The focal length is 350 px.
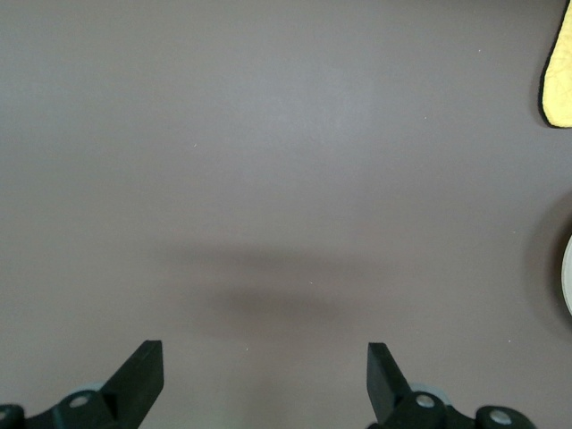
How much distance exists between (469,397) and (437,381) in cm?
6.7

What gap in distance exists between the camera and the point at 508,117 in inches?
21.54

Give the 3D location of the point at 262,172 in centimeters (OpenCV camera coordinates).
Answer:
(-4.3, -7.3, 56.0)

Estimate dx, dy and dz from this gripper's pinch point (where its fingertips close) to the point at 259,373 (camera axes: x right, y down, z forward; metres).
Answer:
(-0.041, 0.211, 0.445)

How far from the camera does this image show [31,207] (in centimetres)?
57.6

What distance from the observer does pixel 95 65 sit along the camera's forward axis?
545 mm

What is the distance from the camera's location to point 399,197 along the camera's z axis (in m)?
0.566

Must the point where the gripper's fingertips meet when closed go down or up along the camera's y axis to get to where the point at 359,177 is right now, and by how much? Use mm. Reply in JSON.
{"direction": "up", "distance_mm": 129}

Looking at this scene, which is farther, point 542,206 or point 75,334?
point 75,334

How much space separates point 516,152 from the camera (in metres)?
0.554

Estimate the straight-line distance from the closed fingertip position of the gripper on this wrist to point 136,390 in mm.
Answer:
60

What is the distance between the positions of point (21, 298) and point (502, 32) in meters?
0.905

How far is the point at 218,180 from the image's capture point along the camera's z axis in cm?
56.3

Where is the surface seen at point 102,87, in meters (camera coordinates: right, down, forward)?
(-0.298, -0.210, 0.549)

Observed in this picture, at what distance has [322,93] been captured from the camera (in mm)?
545

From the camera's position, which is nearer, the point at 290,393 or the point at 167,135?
the point at 167,135

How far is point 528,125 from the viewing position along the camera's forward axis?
549 mm

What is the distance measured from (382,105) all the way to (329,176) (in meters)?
0.139

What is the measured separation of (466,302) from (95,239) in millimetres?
641

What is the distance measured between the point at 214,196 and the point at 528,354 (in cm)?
60.8

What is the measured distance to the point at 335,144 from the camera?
55.5 centimetres

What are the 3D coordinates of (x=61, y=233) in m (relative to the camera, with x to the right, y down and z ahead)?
(-0.385, 0.026, 0.581)

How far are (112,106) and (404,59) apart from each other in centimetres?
47.0

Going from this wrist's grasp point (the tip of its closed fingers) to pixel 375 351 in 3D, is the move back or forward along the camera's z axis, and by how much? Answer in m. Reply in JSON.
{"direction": "back", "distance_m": 0.020}
